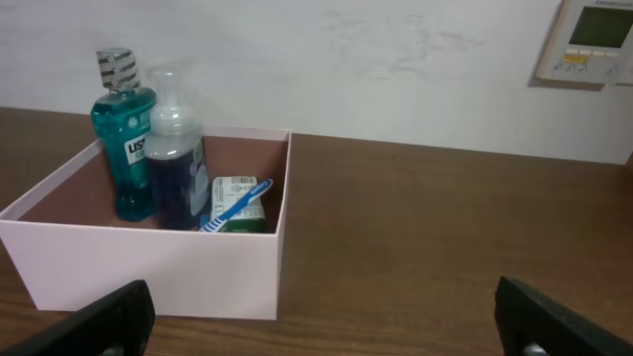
Input: How far back from the lens is the point at (238, 43)?
Output: 55.5cm
Input: Is the wall panel near (596, 38) less than 20cm from the camera? Return a boolean.
Output: false
Input: Say the depth of the point at (47, 247).
Output: 23.6cm
Input: The point at (216, 23) vs the point at (22, 190): is the first one nearer the camera? Return a boolean.
Output: false
